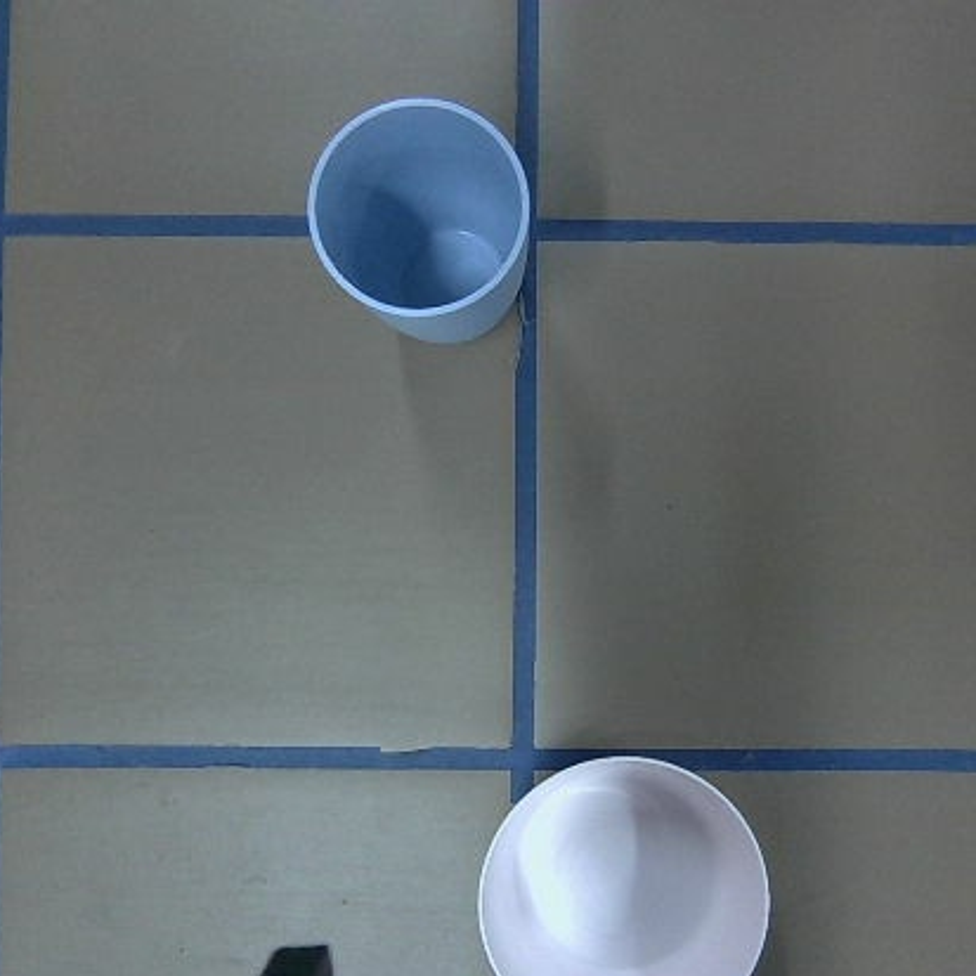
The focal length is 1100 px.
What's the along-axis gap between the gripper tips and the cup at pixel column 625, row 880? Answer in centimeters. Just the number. 32.1
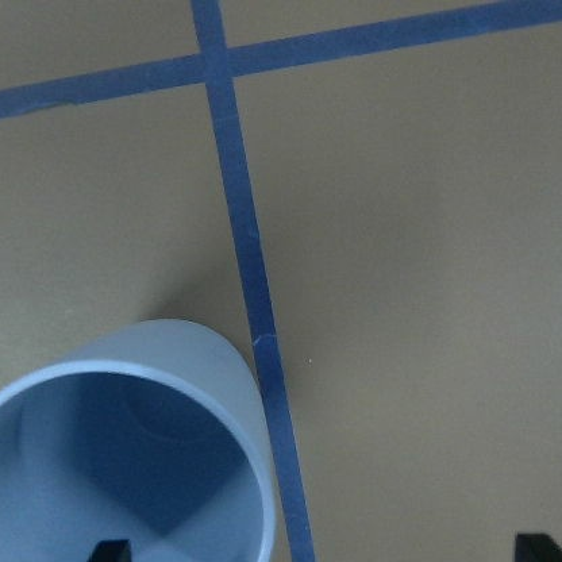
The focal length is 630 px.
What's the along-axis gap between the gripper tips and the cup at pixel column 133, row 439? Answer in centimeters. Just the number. 8.6
